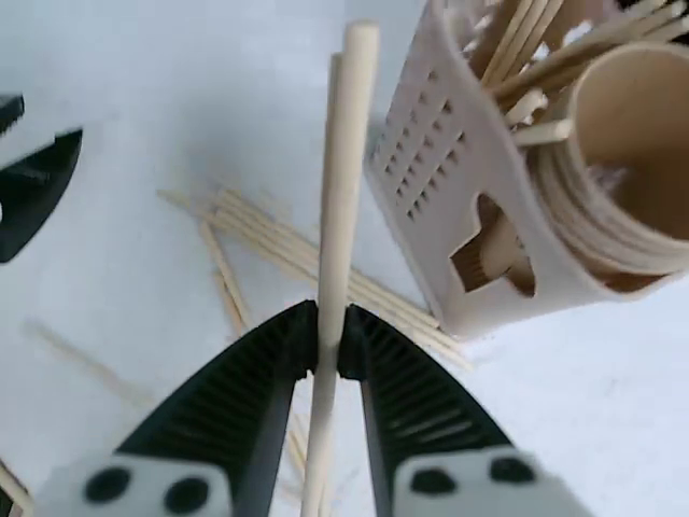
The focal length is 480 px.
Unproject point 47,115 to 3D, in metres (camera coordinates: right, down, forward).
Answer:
(-0.196, -0.092, 0.311)

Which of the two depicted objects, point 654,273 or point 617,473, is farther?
point 617,473

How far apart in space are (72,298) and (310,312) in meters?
0.22

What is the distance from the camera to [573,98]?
157mm

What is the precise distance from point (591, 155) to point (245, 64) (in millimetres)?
237

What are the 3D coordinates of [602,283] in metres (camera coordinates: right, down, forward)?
(0.089, 0.009, 0.175)

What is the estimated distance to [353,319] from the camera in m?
0.13

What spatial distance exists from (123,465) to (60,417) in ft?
0.79

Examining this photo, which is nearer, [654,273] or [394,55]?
[654,273]

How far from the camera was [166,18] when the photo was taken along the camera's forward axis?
0.34 meters

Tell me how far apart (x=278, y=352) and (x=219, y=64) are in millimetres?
282

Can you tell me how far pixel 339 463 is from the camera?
0.29m

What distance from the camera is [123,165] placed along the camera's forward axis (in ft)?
1.02

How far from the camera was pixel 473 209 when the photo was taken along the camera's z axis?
22.2 cm

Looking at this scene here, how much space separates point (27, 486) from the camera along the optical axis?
26.1 cm

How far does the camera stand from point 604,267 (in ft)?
0.58

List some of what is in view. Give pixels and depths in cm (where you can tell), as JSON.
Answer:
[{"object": "wooden chopstick", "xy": [347, 151]}, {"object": "basket", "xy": [424, 151], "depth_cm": 24.6}]
